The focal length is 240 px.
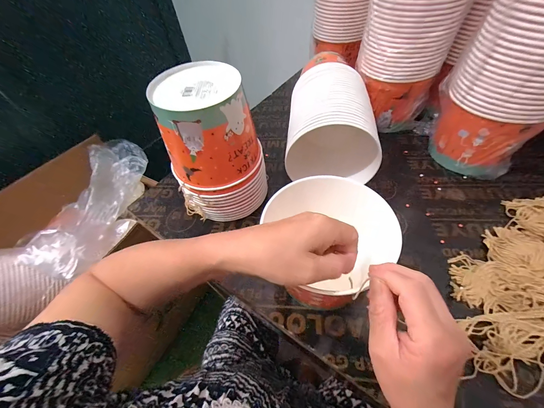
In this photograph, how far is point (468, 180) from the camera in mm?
489

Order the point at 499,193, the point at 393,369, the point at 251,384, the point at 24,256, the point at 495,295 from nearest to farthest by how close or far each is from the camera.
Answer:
the point at 393,369 < the point at 251,384 < the point at 495,295 < the point at 499,193 < the point at 24,256

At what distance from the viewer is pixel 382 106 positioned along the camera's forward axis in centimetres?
55.3

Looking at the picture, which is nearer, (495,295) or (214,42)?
(495,295)

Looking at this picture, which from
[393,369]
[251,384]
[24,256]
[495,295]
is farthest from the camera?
[24,256]

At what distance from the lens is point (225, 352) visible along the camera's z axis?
542mm

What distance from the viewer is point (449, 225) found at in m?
0.424

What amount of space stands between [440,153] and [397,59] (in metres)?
0.212

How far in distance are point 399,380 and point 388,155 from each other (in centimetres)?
46.9

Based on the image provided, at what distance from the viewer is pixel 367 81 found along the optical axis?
0.522 m

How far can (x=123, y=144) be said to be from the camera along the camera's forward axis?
0.923 metres

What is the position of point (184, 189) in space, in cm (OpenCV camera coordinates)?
(-15.6, -2.5, 42.7)

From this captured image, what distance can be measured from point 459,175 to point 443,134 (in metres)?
0.093

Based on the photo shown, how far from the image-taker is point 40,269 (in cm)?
56.2

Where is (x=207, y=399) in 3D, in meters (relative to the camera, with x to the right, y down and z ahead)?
(-0.058, 0.177, 0.215)

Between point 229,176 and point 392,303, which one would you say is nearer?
point 392,303

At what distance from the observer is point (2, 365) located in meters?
0.171

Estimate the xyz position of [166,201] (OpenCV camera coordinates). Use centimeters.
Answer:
(-24.0, -0.5, 53.9)

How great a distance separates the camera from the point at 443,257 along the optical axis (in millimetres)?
393

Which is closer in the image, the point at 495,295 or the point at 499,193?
the point at 495,295

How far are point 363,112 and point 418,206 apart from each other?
207 millimetres

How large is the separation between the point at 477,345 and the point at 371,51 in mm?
521

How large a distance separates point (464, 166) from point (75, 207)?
1012 millimetres
